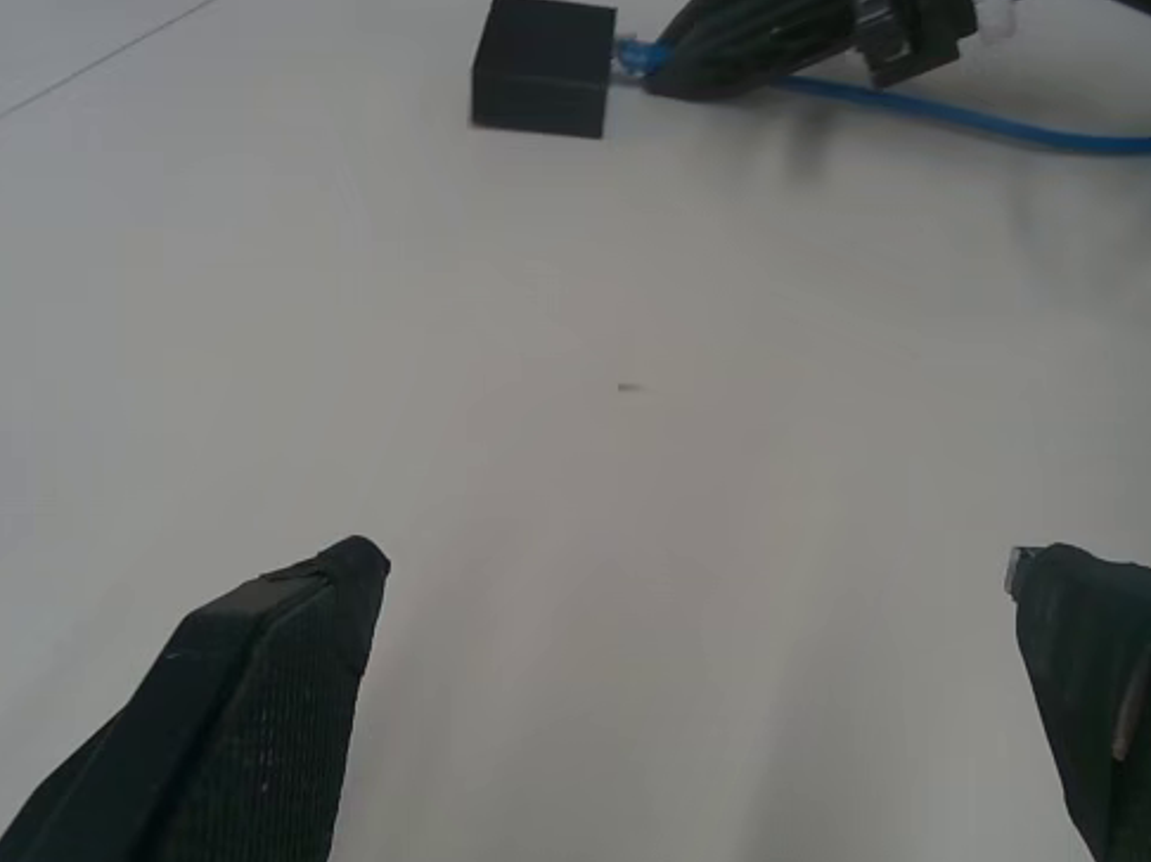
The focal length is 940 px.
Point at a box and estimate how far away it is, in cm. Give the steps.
Position in the image: (548, 95)
Opposite edges: (476, 58), (609, 75)
Span in pixels = sqrt((609 - 476)**2 + (75 - 58)**2) = 134 px
Real span ~ 4.3 cm
Depth = focal length * real span / span in pixels = 940 * 4.3 / 134 = 30.2 cm
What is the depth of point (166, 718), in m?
0.066
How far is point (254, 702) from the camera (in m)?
0.070
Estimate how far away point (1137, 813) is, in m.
0.077
